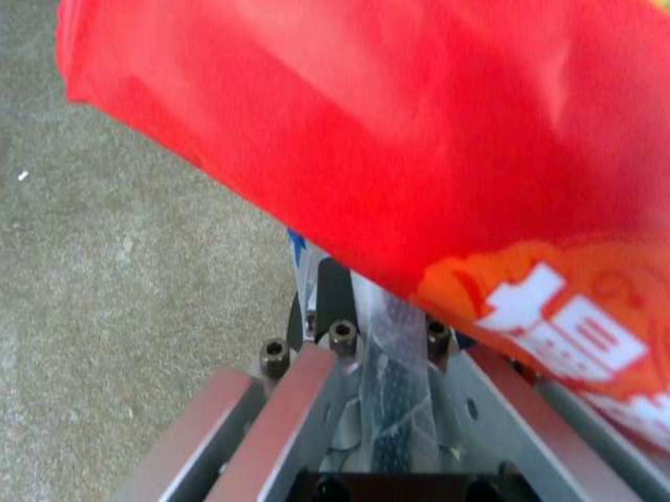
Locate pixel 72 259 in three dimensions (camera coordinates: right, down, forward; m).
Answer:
(-0.321, 0.005, 0.414)

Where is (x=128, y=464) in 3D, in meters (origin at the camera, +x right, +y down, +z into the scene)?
(-0.224, 0.173, 0.368)

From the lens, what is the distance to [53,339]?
38.6cm

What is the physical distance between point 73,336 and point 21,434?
85mm

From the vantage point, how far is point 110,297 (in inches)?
16.19

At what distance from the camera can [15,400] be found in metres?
0.364

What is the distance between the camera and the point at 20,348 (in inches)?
14.86

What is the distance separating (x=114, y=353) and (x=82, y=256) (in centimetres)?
10.2

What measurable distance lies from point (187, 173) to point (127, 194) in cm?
7.8

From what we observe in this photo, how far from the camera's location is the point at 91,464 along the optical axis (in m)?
0.363

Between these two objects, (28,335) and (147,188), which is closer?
(28,335)

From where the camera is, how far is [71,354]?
38.6cm

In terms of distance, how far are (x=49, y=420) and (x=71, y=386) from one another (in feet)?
0.101

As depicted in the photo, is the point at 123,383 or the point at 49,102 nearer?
the point at 123,383

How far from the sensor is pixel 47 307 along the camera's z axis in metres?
0.394

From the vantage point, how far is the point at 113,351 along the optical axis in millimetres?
396

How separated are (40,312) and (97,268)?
0.067 meters

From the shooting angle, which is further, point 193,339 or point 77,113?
point 77,113

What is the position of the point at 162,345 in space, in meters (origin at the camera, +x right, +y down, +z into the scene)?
(-0.206, 0.084, 0.409)

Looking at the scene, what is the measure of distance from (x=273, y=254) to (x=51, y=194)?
28.6cm

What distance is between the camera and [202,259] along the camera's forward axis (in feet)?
1.466
